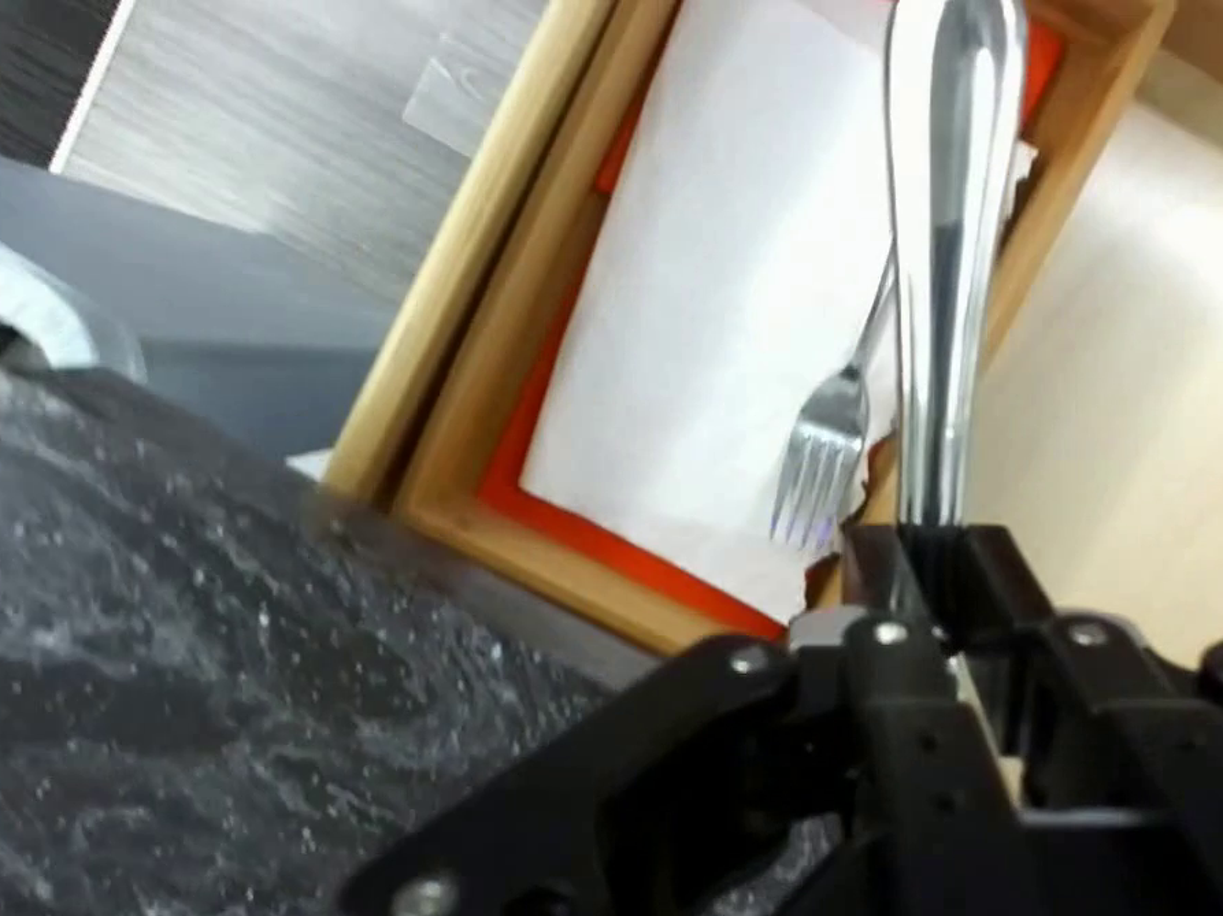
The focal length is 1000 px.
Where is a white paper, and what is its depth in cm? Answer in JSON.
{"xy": [692, 344], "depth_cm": 36.5}
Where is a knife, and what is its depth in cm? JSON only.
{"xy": [959, 275], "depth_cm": 16.7}
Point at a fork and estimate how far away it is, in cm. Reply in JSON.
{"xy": [829, 425], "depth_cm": 37.0}
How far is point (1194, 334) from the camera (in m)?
0.38
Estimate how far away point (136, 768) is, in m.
0.25
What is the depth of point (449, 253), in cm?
30.3
